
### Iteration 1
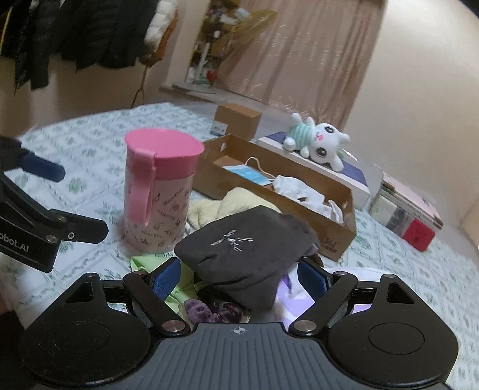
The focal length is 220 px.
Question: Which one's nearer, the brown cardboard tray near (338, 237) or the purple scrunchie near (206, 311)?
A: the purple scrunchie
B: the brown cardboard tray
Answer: A

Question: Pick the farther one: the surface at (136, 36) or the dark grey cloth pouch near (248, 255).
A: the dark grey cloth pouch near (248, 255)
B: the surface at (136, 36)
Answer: B

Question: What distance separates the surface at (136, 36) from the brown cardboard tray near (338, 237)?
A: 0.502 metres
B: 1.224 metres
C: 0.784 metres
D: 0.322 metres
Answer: B

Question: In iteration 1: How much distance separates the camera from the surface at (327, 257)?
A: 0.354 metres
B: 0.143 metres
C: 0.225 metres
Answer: A

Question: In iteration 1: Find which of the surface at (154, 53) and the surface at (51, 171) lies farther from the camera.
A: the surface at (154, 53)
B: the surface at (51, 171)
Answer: A


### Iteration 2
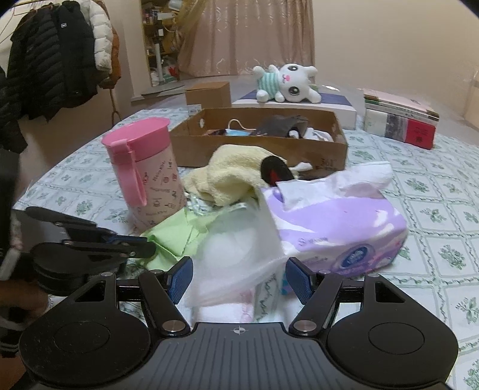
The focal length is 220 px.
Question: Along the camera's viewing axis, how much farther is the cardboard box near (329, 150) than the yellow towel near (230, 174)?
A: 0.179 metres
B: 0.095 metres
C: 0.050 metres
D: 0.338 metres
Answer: C

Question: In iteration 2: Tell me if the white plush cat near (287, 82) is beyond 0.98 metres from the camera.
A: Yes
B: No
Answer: B

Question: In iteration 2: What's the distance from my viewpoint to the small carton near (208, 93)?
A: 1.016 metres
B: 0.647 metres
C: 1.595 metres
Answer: B

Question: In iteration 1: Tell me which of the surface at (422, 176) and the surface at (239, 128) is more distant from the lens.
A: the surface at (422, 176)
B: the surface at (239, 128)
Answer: A

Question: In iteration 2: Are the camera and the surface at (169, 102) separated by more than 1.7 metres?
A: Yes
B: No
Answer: B

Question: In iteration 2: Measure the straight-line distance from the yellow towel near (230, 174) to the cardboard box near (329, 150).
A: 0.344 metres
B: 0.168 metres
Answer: B

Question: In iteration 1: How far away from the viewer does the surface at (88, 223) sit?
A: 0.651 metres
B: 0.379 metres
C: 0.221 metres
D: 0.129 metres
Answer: D

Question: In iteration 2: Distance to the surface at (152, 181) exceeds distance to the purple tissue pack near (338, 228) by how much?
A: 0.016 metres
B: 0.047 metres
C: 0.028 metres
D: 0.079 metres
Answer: D

